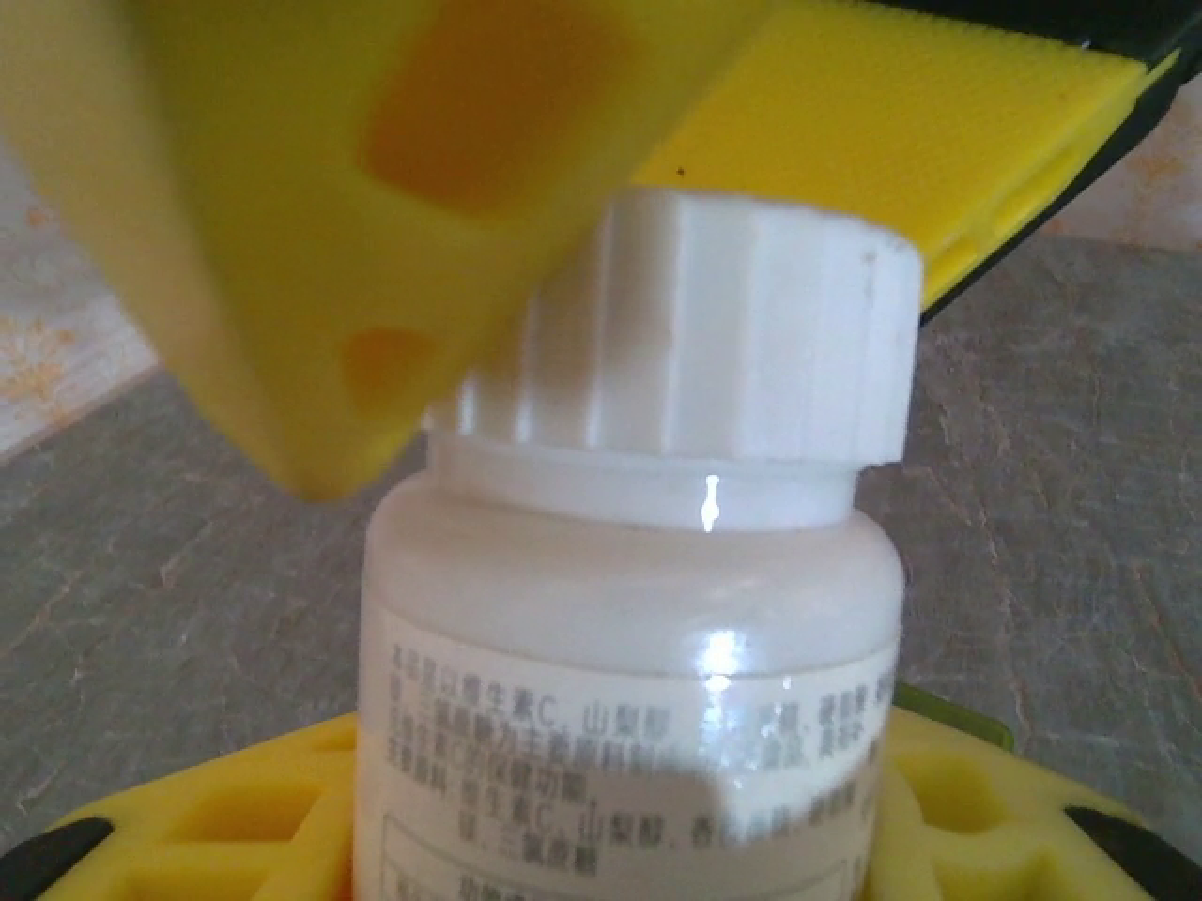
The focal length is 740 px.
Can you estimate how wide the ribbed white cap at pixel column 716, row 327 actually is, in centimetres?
1.7 cm
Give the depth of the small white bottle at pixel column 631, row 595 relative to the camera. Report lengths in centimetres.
5.0 cm
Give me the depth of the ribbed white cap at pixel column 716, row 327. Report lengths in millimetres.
49 mm
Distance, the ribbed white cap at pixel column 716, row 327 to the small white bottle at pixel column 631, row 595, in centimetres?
1.9 cm
